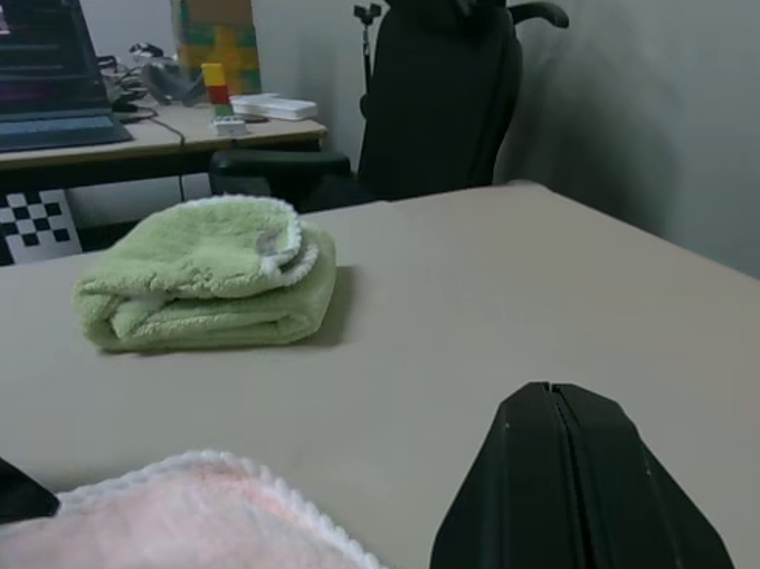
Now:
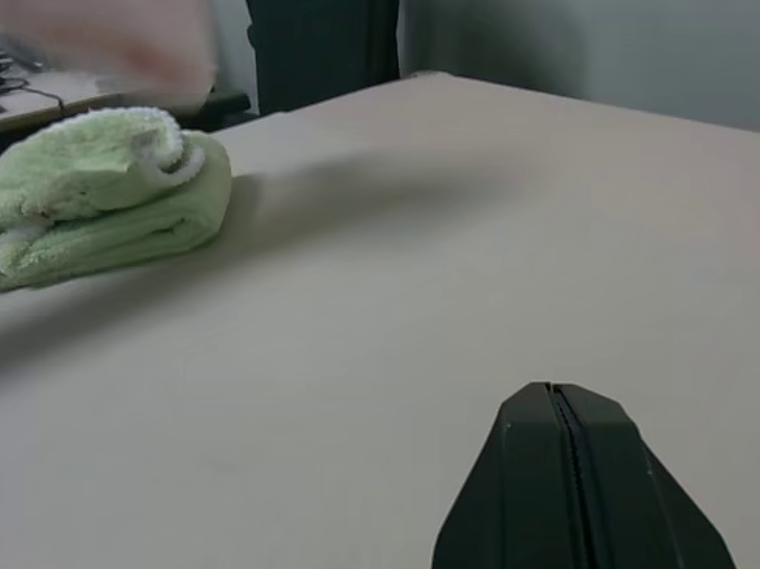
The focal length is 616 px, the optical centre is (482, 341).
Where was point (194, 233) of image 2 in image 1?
[295, 329]
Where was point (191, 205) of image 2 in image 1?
[298, 303]
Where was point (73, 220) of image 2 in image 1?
[191, 300]
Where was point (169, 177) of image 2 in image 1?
[285, 275]
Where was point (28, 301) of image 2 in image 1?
[137, 365]
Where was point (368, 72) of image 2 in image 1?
[471, 175]
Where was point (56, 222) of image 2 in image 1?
[176, 299]
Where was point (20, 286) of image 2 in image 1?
[130, 350]
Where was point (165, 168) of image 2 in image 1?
[282, 264]
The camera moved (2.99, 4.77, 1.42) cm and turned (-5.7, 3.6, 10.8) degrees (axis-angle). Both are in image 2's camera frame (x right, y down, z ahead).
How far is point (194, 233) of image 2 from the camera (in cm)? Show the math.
In image 1: (295, 329)
Lens distortion: small
Corrected for the turn = (295, 329) rotated by (5.7, -3.6, -10.8) degrees = (246, 307)
Shift in y = 307 − 233 = 74 px
Pixels from centre = 307 − 341 = -34 px
Depth = (focal length × move down − pixels from centre × move ahead) / shift = (616 × 4.77 − (-34) × 1.42) / 74 = (2938.32 − (-48.28)) / 74 = 2986.6 / 74 = 40.4 cm
